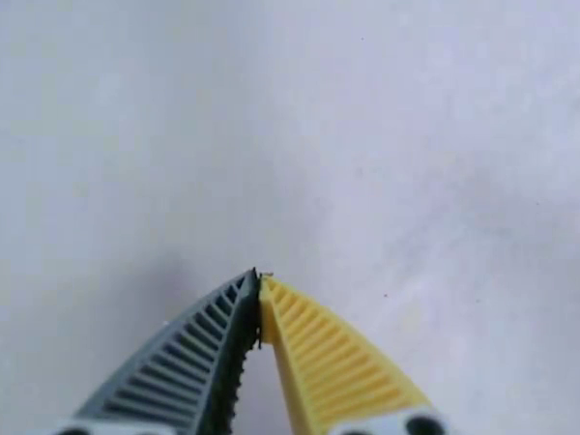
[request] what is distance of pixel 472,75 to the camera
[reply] 170 millimetres
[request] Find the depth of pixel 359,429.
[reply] 76 millimetres
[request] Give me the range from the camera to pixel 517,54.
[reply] 170 millimetres
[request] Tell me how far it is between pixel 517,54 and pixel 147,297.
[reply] 168 millimetres
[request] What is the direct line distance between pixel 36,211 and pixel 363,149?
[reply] 129 millimetres
